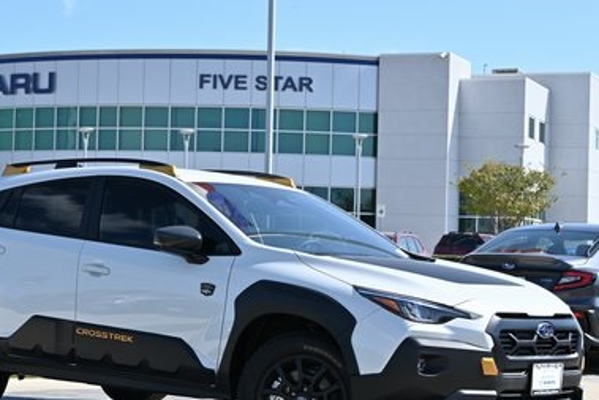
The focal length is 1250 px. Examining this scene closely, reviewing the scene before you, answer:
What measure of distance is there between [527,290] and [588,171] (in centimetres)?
6162

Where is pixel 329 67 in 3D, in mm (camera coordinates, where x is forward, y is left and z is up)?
(62696, -1492, 6618)

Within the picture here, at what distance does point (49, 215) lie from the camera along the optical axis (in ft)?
29.4

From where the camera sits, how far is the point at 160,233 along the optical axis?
312 inches

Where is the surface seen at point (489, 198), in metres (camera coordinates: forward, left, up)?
(59.48, -8.93, 0.07)

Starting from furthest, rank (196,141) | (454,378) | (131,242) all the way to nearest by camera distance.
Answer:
1. (196,141)
2. (131,242)
3. (454,378)

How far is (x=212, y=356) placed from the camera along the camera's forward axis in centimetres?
783

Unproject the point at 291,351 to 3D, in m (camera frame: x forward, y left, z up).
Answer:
(7.49, 0.05, -0.91)

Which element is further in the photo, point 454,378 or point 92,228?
point 92,228

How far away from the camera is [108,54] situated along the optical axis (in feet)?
206

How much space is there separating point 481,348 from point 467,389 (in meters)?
0.25

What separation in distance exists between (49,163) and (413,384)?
3.94m

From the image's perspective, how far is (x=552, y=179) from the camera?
200ft

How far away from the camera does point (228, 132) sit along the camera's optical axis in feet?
204

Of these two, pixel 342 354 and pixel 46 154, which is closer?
pixel 342 354

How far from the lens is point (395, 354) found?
7.12 metres

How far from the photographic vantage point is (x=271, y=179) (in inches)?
369

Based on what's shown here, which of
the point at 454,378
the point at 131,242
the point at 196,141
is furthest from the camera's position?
the point at 196,141

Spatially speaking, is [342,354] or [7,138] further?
[7,138]

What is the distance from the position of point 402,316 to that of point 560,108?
63.3 metres

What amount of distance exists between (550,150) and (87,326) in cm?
6247

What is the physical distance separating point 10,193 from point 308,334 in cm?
292

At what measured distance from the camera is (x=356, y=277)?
7491 millimetres
